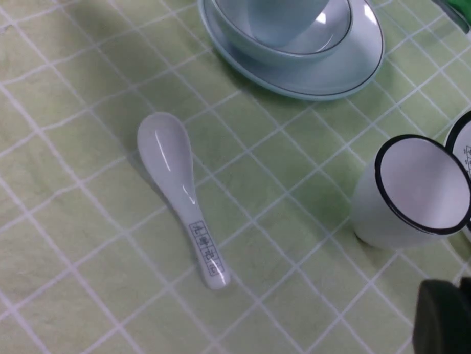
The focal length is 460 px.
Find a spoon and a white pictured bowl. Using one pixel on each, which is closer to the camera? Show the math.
Spoon: at (163, 140), depth ~ 34.9 cm
White pictured bowl: at (313, 45), depth ~ 42.7 cm
Compare the depths: 34.9 < 42.7
Answer: spoon
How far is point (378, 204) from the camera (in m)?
0.317
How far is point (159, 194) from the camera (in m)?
0.355
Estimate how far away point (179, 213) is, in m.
0.344
